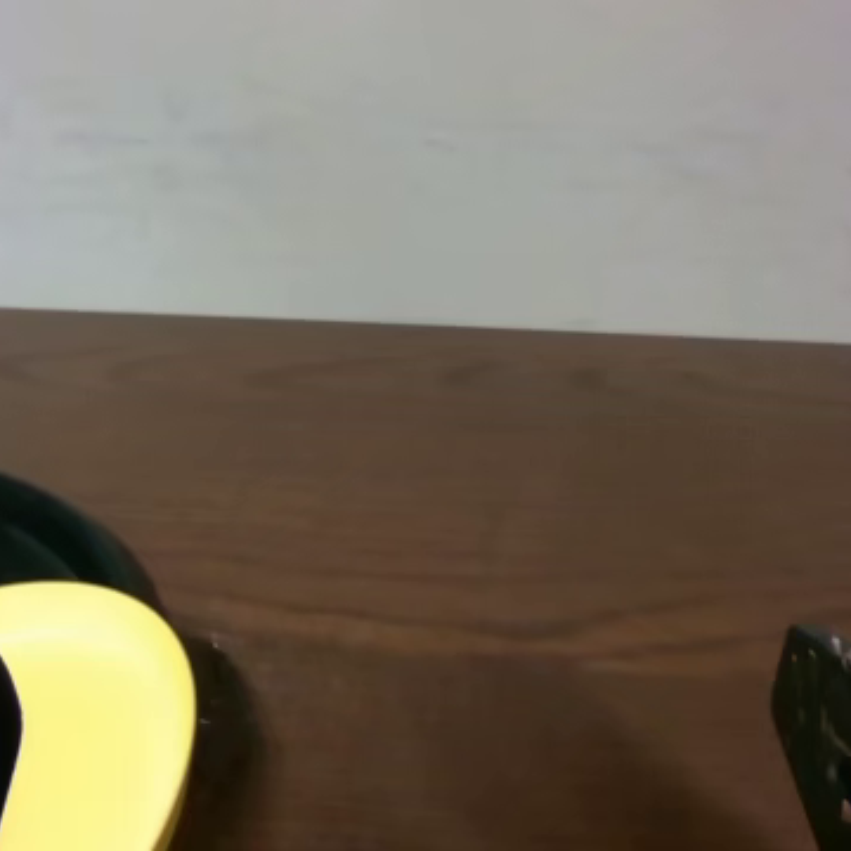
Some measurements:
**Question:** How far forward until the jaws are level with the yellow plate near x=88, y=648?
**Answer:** about 15.0 centimetres

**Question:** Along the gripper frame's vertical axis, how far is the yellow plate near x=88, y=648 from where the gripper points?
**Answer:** down: 12.3 centimetres

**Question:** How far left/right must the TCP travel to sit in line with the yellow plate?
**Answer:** left: 10.6 centimetres

